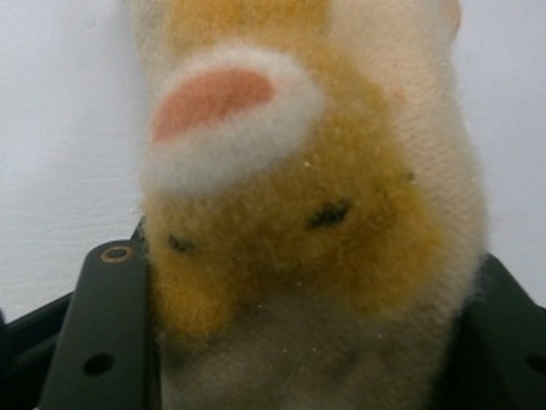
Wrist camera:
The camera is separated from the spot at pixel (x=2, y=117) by 111 mm.
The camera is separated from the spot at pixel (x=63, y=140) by 111 mm.
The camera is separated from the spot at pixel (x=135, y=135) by 114 mm.
